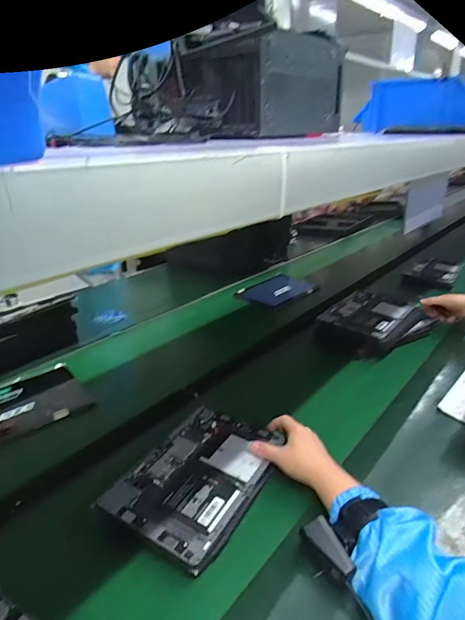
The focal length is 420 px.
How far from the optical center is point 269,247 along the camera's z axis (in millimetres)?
1489

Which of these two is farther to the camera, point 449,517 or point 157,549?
point 449,517

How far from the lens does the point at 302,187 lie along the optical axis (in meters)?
1.636

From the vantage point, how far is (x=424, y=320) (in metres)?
1.040

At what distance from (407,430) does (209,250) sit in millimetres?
948

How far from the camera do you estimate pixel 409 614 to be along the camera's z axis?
1.292 feet

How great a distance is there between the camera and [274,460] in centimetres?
61.2

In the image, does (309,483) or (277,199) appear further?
(309,483)

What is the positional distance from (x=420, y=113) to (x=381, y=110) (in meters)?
0.140

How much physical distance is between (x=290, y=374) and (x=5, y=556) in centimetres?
69.6

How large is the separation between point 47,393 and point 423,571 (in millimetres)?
662

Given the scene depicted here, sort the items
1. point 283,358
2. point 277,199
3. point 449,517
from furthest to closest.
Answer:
point 283,358 > point 449,517 > point 277,199

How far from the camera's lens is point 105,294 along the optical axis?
178.0cm

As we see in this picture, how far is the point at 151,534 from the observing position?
1.680 ft

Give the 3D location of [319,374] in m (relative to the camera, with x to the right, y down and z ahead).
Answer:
(0.217, 0.160, 1.038)

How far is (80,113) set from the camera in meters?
0.638

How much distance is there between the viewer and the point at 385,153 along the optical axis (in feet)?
4.100

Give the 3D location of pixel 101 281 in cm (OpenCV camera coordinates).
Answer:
(-58.4, -12.8, 186.2)

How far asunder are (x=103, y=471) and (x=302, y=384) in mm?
521

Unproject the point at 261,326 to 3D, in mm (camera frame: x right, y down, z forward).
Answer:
(82, 46, 1170)

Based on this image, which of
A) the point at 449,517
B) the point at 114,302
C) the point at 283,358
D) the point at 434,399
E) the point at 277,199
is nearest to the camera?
the point at 277,199

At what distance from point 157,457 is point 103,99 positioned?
56.1cm

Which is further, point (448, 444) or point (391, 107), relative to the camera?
point (391, 107)
